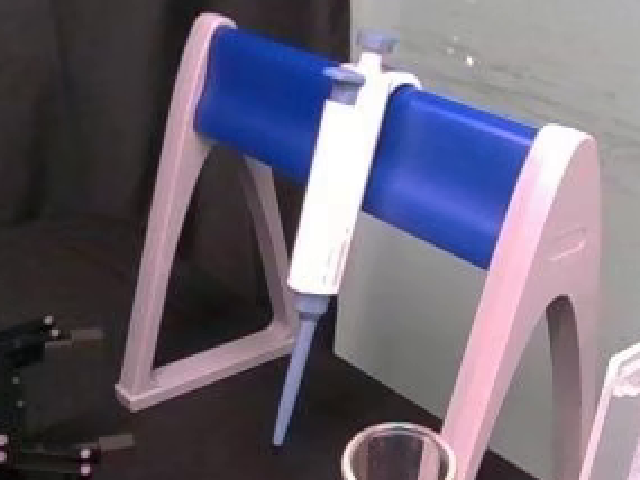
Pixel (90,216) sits 96 cm from the camera.
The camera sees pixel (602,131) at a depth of 83 cm.
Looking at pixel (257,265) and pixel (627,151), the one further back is pixel (257,265).
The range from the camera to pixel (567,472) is 53 cm.
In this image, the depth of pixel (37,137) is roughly 91 cm.
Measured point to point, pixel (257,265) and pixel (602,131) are 45 cm apart.
